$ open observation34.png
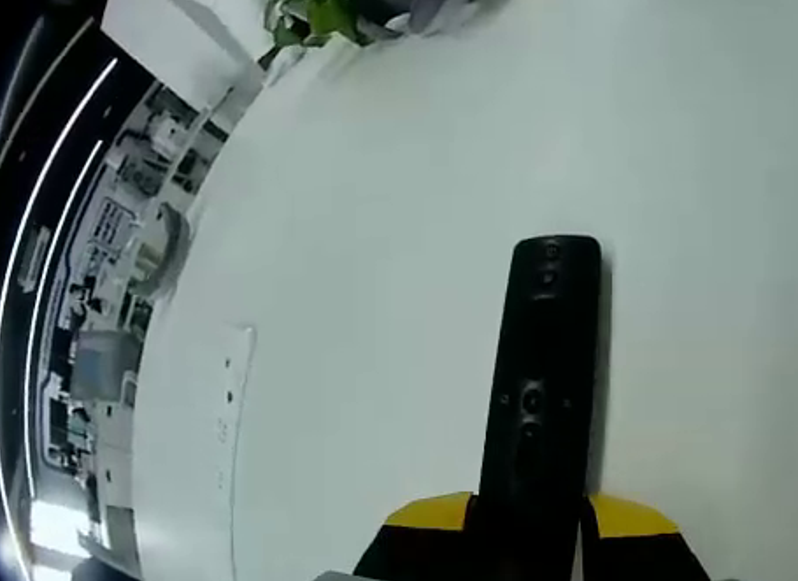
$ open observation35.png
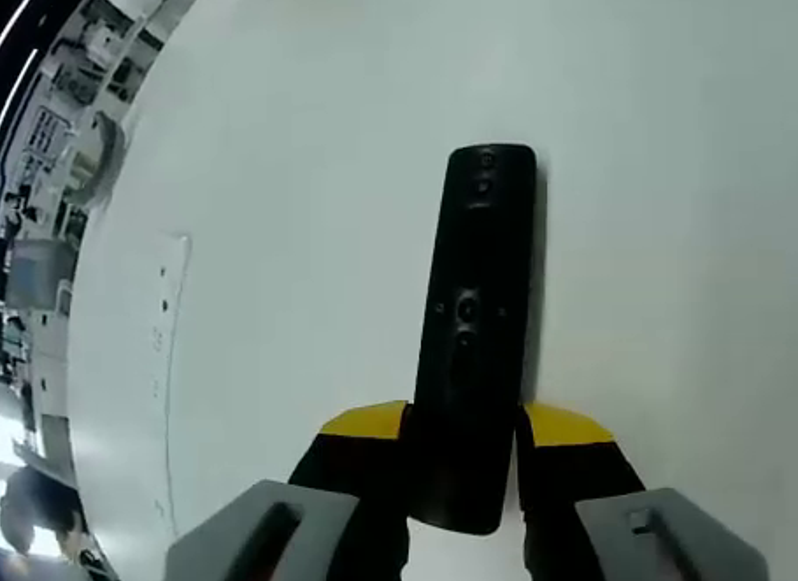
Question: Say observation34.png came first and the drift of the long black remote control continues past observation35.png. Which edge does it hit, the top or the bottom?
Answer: The top.

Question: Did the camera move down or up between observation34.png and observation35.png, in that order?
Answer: Down.

